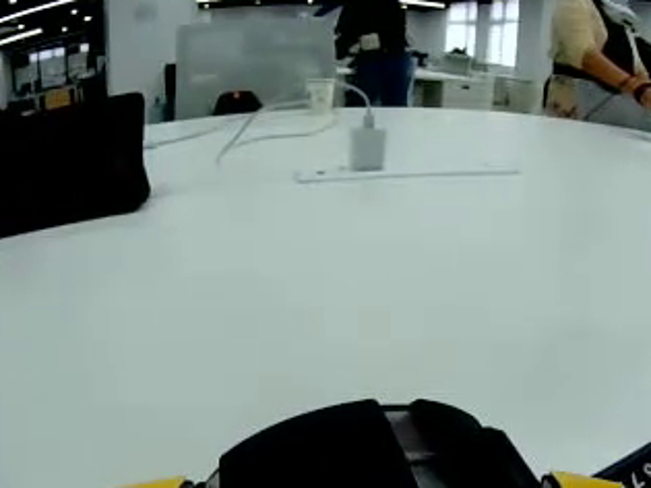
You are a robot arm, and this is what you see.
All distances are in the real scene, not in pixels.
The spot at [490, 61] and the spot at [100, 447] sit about 6.14 m from each other.
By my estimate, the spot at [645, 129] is 1.24 m from the camera.
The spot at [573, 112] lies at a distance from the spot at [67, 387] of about 1.57 m.
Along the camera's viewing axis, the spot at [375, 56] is 2.66 m out.
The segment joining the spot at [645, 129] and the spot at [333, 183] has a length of 1.41 m.
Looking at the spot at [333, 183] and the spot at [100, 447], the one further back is the spot at [333, 183].
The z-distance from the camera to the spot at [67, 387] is 0.20 m.
